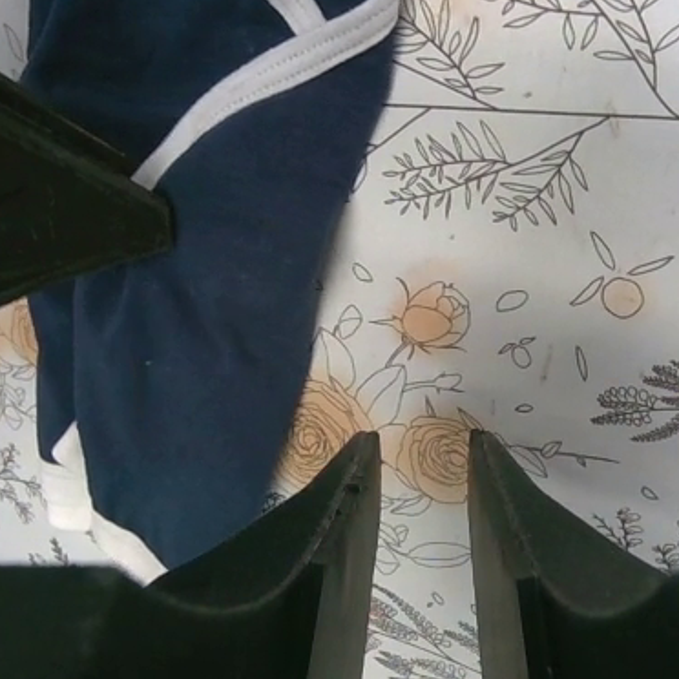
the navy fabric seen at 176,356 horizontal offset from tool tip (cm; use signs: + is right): -6.7
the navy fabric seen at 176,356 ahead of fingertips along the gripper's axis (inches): 1.7
